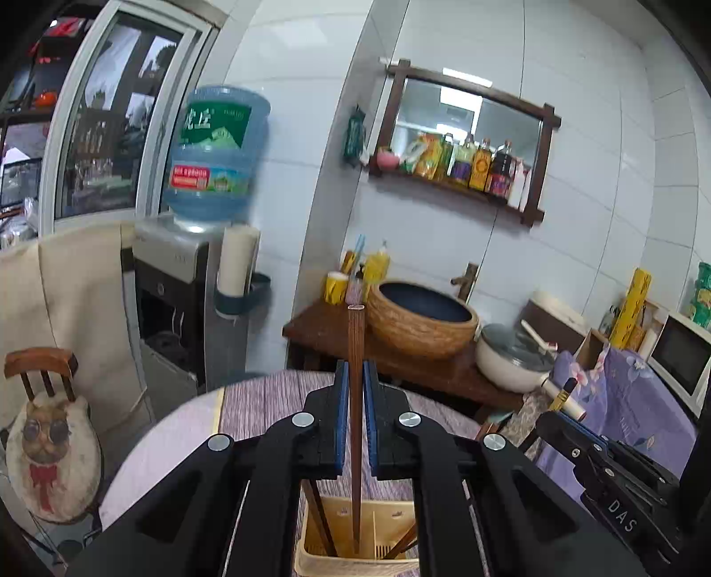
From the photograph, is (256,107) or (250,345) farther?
(250,345)

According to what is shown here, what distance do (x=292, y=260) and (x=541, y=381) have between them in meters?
0.845

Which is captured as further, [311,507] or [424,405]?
[424,405]

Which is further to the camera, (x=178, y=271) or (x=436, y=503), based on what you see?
(x=178, y=271)

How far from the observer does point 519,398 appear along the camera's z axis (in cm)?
70.1

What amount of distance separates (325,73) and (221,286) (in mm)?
699

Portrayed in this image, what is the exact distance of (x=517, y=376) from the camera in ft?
2.172

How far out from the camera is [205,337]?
68.9 cm

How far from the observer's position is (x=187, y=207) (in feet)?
1.996

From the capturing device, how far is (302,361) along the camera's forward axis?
0.925m

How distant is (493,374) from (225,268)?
0.803 metres

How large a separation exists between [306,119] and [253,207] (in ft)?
1.059

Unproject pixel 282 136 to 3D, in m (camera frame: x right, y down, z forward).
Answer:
(-0.224, -0.494, 0.704)

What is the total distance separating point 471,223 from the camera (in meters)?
1.012

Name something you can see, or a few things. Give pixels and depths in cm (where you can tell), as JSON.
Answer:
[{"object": "brown chopstick", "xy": [356, 400], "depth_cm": 11.8}, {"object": "beige holder", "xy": [356, 566]}]

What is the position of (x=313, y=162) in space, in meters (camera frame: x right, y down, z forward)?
(-0.122, -0.392, 0.711)

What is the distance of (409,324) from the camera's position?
0.747 metres

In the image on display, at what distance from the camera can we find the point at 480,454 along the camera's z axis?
0.063 metres
